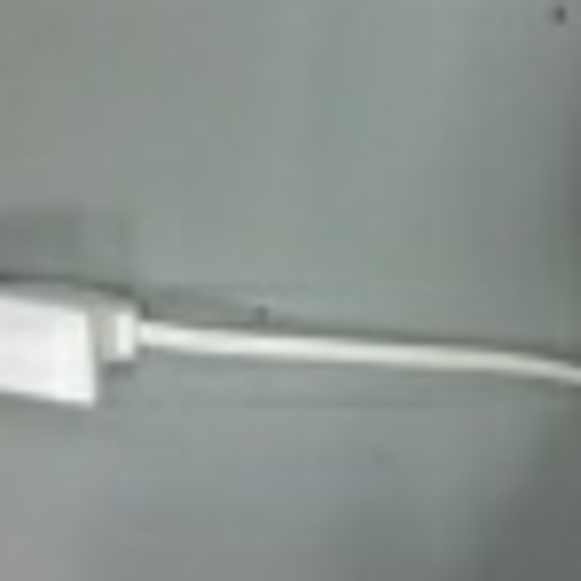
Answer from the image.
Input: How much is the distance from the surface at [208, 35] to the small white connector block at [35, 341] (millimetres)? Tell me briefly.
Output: Roughly 100 millimetres in a straight line.
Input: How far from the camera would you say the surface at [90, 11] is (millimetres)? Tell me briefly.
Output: Roughly 342 millimetres.
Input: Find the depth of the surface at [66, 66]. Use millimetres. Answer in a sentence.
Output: It's about 348 millimetres away.
